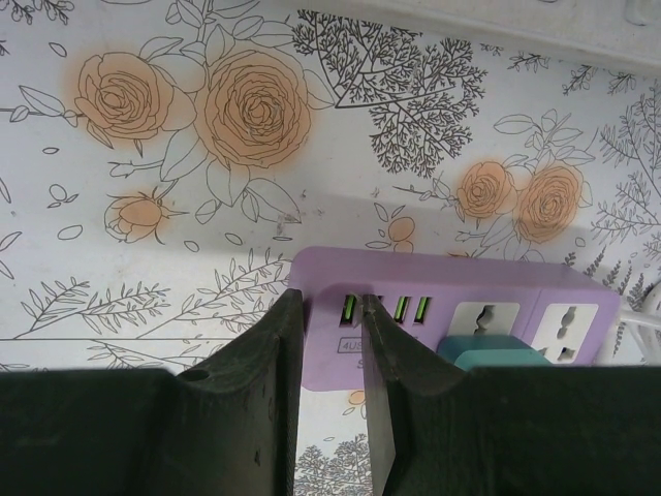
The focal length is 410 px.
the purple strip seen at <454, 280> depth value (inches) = 6.3
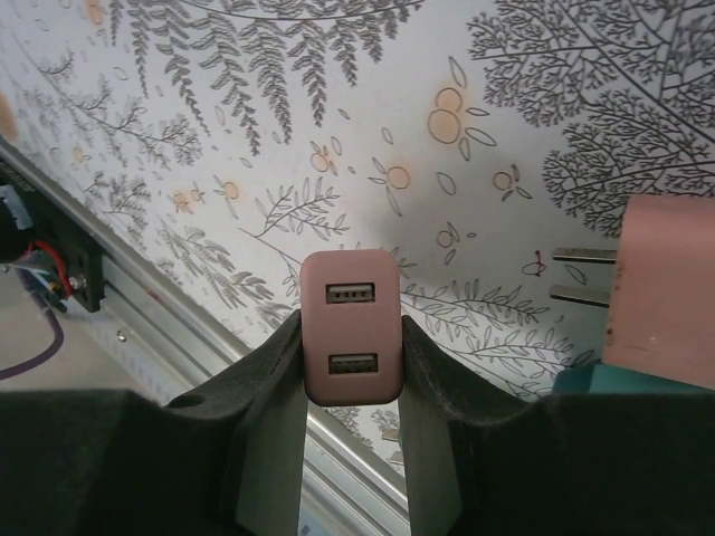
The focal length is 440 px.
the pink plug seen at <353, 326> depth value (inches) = 4.7
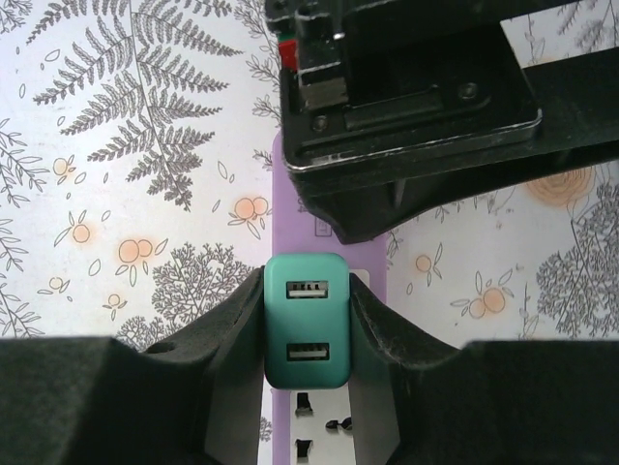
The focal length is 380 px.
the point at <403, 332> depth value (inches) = 3.4
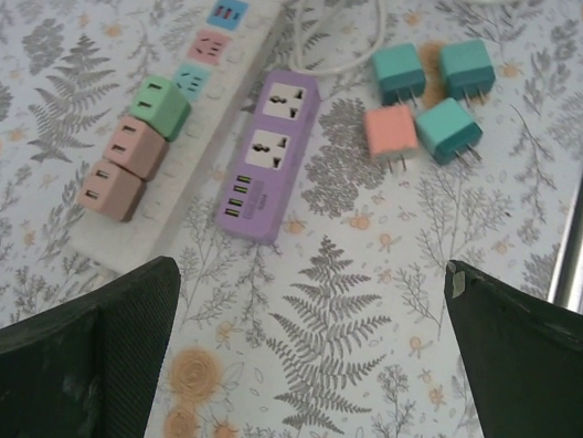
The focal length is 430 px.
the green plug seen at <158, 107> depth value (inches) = 14.3
